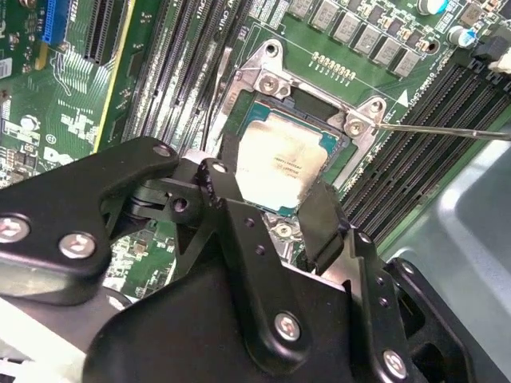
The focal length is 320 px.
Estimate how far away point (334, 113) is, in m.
0.152
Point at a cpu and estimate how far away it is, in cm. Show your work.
Location: (280, 160)
Edge pixels: (261, 205), (298, 119)
Apparent size = √((298 - 261)² + (205 - 119)²) = 94 px
Actual size ≈ 5.1 cm
Depth = focal length × actual size / apparent size = 320 × 5.1 / 94 = 17.4 cm
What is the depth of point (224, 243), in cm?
8.2
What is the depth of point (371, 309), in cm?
8.0
